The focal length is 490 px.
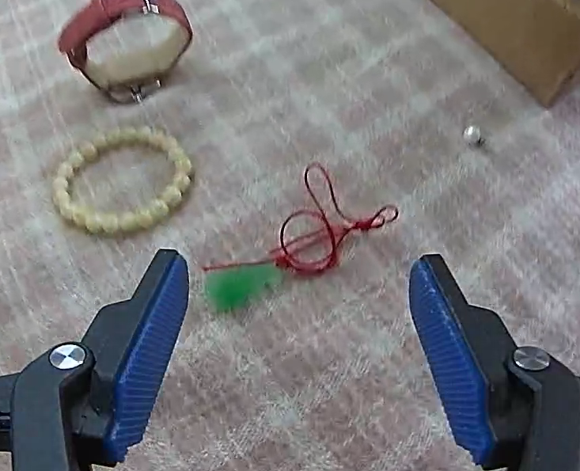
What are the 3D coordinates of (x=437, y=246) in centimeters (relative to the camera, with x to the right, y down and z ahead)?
(6.2, 0.6, 19.9)

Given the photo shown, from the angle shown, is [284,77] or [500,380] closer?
[500,380]

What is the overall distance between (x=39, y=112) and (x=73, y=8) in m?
0.08

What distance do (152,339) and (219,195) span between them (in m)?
0.12

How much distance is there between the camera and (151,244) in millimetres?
192

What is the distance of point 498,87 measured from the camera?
0.783 feet

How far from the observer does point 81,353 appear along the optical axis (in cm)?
7.9

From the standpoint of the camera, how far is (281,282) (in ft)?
0.62

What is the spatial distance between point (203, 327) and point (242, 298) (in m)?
0.02

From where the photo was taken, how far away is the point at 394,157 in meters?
0.22

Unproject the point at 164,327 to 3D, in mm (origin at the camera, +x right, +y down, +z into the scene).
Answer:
(-26, 20, 100)

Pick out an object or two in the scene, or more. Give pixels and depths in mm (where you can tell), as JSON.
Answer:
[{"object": "red strap watch", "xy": [126, 36], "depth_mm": 240}, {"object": "cream bead bracelet", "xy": [122, 190]}, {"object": "tiny silver bead", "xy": [474, 136], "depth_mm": 220}]

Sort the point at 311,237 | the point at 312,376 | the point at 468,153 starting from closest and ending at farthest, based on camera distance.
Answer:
1. the point at 312,376
2. the point at 311,237
3. the point at 468,153

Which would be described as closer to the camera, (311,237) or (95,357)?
(95,357)

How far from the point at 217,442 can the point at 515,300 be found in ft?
0.43

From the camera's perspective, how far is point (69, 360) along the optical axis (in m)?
0.08

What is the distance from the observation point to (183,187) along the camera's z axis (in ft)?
0.66

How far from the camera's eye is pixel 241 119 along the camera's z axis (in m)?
0.22
